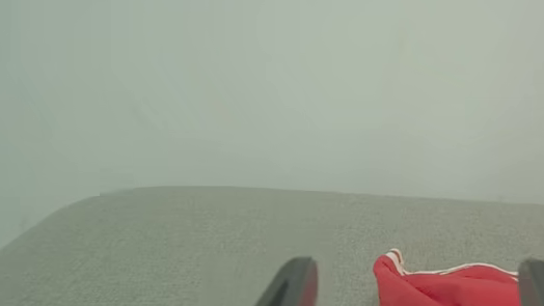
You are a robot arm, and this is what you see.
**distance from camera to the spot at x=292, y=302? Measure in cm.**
I'd say 9.4 cm.

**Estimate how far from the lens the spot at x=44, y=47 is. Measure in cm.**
About 70.8 cm from the camera.

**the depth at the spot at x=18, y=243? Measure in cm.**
Close to 46.2 cm.

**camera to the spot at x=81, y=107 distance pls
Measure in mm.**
Around 719 mm.

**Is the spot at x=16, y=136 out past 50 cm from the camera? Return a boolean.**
True

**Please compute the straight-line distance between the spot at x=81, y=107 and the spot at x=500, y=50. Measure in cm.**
Somewhere around 52.1 cm.

